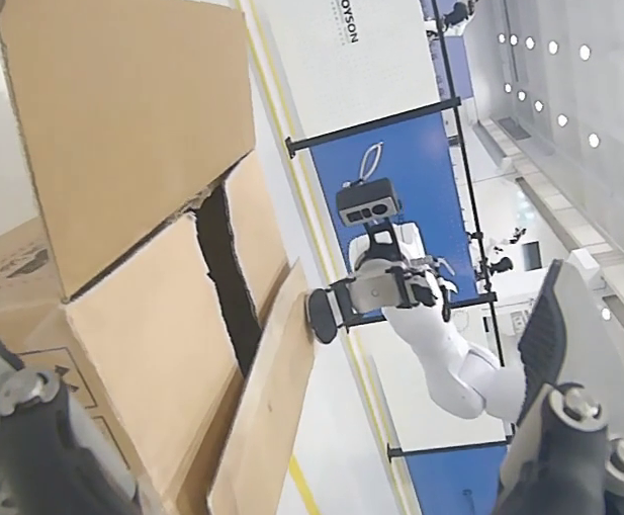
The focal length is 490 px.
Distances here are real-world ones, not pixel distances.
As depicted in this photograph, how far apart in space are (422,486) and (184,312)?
4.222 metres

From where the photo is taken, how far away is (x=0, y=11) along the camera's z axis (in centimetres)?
14.6

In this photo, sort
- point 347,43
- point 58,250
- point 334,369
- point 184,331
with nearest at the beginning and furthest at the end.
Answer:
1. point 58,250
2. point 184,331
3. point 347,43
4. point 334,369

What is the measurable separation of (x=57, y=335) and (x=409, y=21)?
298.4 cm

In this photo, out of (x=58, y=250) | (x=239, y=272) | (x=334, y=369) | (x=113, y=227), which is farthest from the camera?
(x=334, y=369)

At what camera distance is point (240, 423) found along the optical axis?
1.016 feet

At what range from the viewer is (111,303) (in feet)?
0.713

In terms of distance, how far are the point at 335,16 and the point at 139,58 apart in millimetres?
2923

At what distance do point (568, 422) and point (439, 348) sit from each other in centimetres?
67.8

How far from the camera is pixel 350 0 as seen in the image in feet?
9.068

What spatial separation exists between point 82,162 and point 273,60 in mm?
3063

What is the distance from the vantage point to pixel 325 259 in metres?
3.533

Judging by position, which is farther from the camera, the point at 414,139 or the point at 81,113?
the point at 414,139

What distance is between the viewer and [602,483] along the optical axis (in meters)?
0.069

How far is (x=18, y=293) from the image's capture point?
21.1 centimetres

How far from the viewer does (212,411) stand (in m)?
0.295

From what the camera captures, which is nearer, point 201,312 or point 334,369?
point 201,312

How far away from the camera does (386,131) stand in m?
3.104

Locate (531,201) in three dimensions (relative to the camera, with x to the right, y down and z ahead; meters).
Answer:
(3.397, -0.859, 7.404)

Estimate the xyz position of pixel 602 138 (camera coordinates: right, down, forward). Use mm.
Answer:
(4355, -1788, 7074)

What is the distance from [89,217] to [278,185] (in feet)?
9.643

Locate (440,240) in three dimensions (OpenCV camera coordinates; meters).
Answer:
(0.888, -0.118, 3.343)

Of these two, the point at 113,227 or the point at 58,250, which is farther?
the point at 113,227
